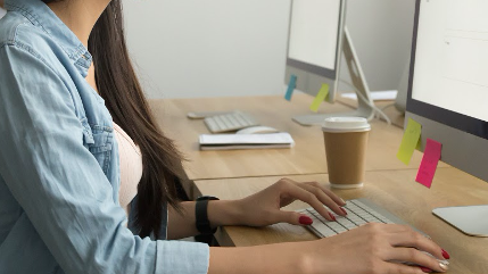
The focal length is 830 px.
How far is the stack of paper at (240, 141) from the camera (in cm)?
203.9
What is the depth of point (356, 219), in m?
1.25
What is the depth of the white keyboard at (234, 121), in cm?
234.3
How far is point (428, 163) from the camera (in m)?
1.34
